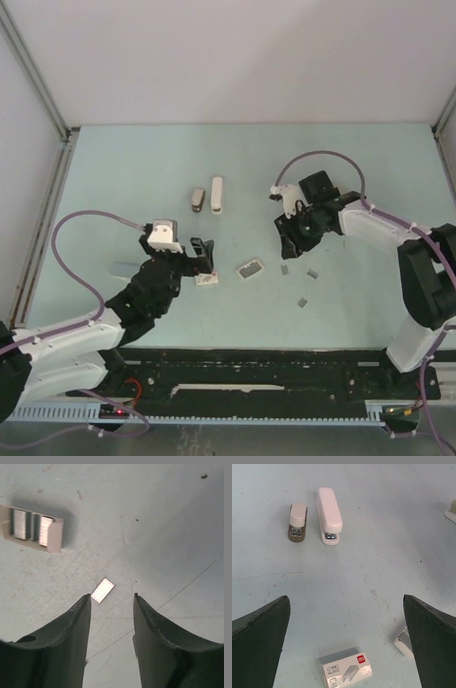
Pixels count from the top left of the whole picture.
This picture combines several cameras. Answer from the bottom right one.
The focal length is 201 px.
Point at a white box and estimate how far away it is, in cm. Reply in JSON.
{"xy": [346, 669], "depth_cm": 22.8}
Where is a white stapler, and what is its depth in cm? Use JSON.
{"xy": [329, 515], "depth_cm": 31.0}
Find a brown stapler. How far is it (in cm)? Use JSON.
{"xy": [298, 522], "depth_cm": 29.7}
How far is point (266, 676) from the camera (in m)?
0.11
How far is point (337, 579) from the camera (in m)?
0.31
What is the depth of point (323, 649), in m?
0.25
